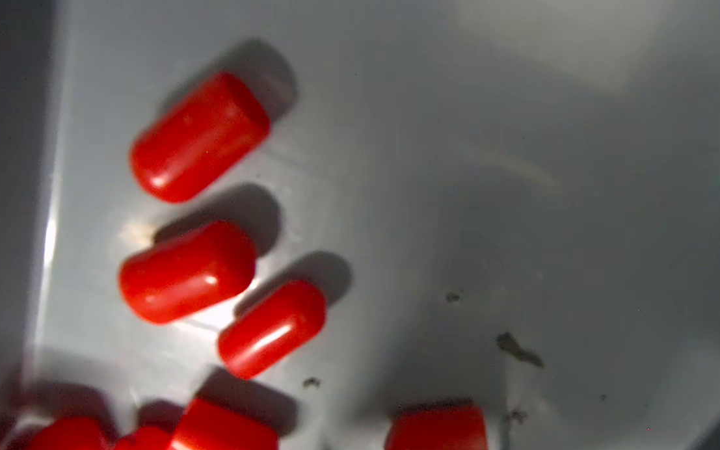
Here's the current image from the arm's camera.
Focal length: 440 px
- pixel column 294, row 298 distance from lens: 7 cm
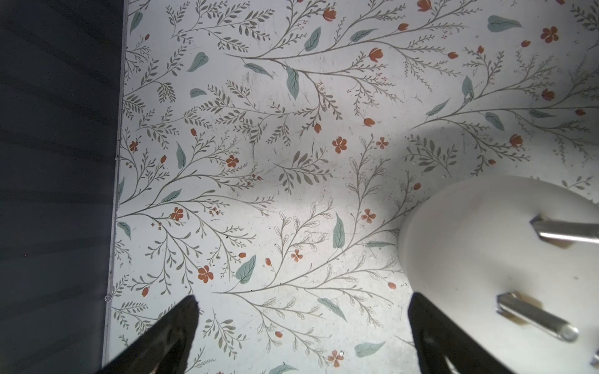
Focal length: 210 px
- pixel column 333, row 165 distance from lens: 24 cm
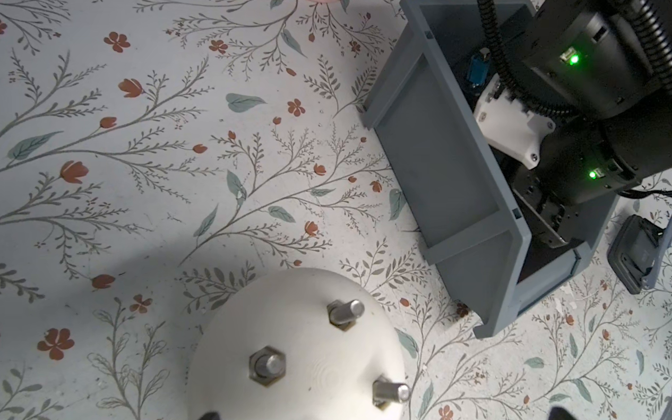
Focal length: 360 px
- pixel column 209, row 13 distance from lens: 35 cm
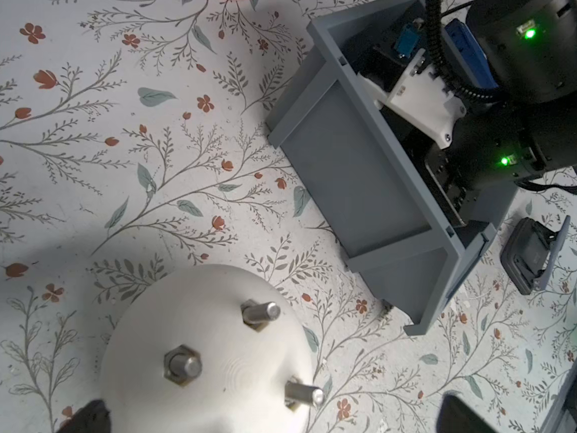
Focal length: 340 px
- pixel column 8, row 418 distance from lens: 19 cm
